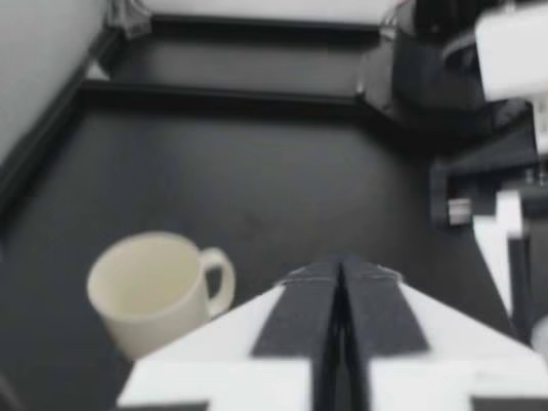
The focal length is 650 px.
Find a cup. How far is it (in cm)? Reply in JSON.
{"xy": [153, 292], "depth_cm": 47.8}
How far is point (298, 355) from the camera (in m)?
0.069
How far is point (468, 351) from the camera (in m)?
0.070
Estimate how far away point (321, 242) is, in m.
0.562
